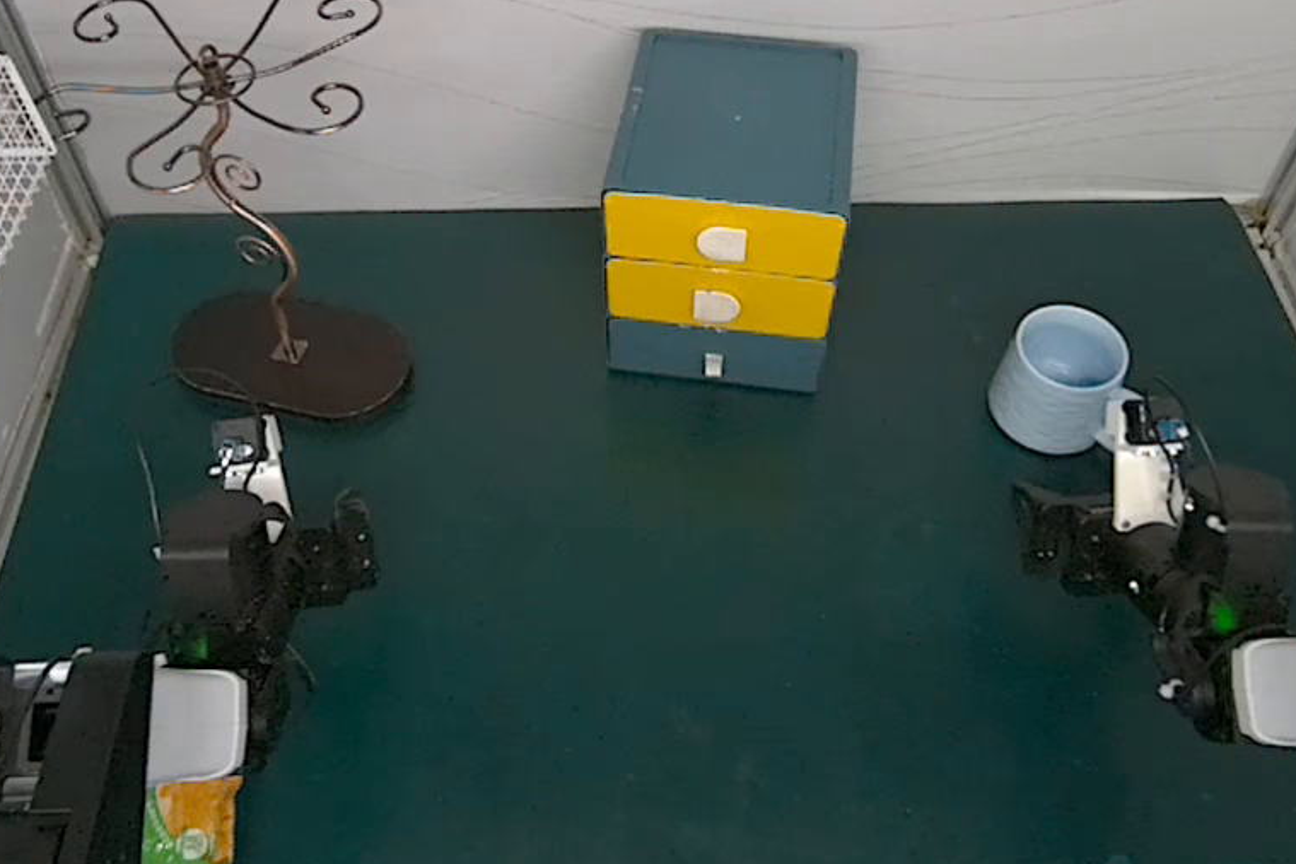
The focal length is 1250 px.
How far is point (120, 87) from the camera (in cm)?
88.2
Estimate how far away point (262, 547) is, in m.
0.76
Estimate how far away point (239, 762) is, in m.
0.68
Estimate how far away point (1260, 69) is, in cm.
115.6
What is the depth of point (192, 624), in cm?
73.6
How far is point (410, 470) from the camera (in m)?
1.11
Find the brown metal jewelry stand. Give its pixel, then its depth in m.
(251, 349), 1.107 m
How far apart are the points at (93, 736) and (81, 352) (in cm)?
71.1
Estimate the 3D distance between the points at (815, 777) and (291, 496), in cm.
41.8
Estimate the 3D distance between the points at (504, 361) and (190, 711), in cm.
52.2
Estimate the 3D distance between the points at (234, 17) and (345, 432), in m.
0.35
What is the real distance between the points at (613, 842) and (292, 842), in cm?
21.9
